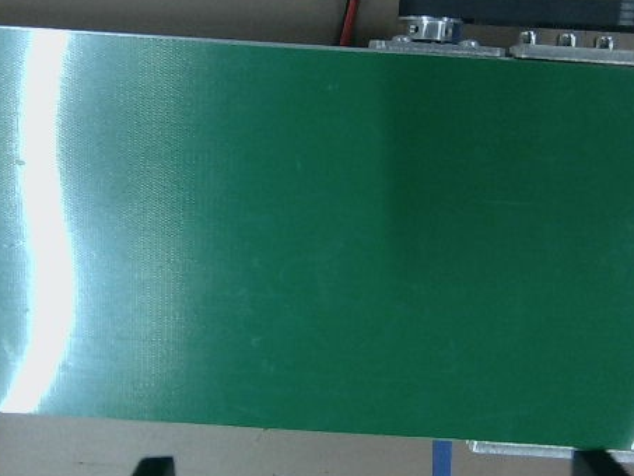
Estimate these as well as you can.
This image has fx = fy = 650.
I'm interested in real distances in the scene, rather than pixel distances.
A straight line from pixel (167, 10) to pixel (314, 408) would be 0.188 m long.
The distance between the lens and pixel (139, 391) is 0.261 m.
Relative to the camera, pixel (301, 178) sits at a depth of 0.242 m.
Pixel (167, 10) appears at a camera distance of 0.295 m.
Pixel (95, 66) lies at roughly 0.234 m from the camera.
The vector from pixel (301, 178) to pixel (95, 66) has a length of 0.085 m.
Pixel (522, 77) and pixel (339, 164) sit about 0.073 m from each other.
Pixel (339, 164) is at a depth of 0.240 m.
